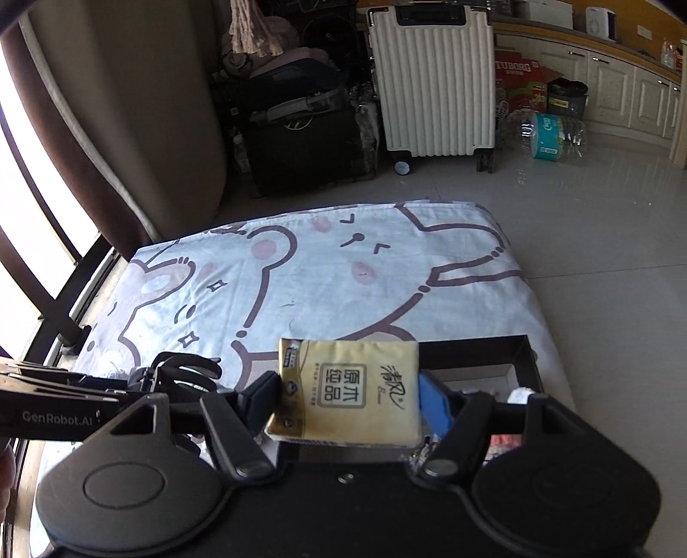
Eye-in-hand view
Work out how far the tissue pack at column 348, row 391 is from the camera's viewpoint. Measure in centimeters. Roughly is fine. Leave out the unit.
13
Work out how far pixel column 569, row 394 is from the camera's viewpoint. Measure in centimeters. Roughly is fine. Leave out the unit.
27
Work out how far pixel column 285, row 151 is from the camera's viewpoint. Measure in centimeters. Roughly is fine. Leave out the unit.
85
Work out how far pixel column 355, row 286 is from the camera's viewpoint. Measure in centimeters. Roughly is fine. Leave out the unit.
40
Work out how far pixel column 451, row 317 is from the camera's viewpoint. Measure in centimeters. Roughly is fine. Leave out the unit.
34
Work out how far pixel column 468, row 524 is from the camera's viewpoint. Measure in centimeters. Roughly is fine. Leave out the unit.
4
